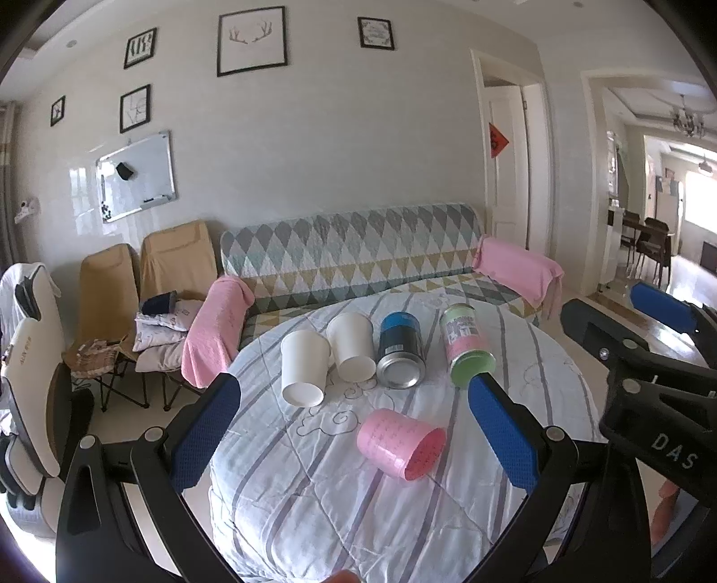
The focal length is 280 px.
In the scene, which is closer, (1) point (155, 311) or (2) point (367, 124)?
(1) point (155, 311)

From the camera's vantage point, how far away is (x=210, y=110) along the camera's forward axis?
3.741ft

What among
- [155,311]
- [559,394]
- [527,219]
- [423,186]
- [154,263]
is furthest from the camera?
[527,219]

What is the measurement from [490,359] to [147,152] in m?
1.820

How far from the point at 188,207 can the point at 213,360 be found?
98.0 cm

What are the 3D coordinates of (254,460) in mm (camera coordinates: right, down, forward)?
(-107, 180, 249)

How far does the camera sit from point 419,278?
1.551 m

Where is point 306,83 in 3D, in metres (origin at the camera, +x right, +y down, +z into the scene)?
(-0.259, -1.208, 1.221)

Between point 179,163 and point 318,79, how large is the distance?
926 mm

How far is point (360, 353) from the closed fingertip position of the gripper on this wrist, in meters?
0.221

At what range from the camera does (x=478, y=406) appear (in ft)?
0.316

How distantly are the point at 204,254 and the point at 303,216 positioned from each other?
598 mm

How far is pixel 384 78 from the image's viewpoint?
1302 millimetres

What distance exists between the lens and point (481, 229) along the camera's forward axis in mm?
1619

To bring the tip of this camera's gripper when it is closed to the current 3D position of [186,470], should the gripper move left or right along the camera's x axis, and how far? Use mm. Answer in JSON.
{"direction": "left", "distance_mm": 49}

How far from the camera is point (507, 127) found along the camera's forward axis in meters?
2.061

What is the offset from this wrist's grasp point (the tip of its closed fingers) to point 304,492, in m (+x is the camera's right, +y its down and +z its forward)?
(-0.045, 0.154, 0.082)

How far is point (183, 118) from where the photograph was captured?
1.106m

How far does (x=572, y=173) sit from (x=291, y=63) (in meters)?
2.420

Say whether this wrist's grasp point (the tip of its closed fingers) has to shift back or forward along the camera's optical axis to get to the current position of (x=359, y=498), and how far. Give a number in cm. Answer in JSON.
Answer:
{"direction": "forward", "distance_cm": 7.4}

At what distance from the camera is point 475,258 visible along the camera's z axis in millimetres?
1616

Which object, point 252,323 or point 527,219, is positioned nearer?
point 252,323

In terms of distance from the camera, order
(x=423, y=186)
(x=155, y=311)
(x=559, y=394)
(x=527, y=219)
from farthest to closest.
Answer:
(x=527, y=219), (x=423, y=186), (x=155, y=311), (x=559, y=394)

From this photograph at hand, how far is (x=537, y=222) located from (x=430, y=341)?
2569 millimetres

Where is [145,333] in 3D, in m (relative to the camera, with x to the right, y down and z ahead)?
(-0.998, 0.186, 1.055)

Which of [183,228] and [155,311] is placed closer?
[155,311]

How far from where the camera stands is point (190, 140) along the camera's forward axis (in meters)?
1.173
